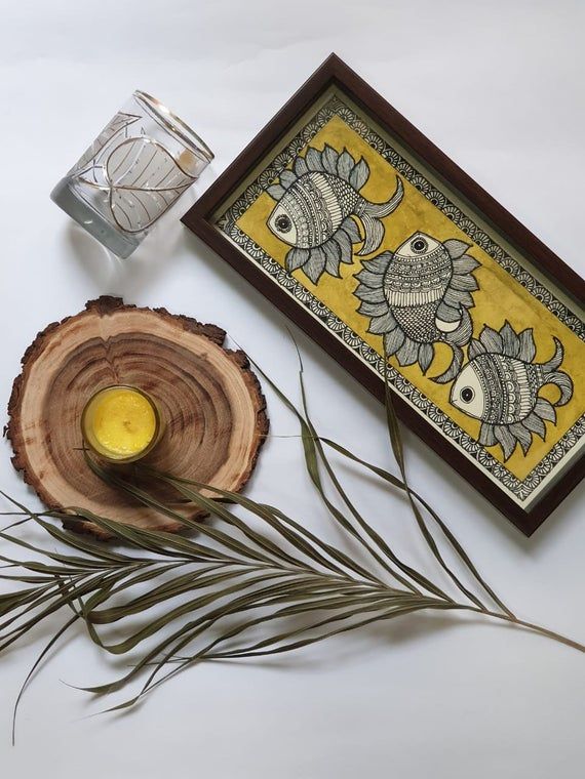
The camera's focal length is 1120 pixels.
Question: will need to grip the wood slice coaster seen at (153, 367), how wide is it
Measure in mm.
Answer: 172 mm.

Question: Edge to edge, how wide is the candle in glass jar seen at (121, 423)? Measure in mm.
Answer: 53 mm.

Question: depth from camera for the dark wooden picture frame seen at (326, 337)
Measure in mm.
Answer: 755 mm.

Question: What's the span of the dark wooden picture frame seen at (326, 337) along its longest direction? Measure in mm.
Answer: 322 mm.

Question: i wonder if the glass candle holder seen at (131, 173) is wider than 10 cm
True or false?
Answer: False.

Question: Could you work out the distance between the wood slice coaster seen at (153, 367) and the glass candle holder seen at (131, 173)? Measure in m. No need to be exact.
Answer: 0.13 m.

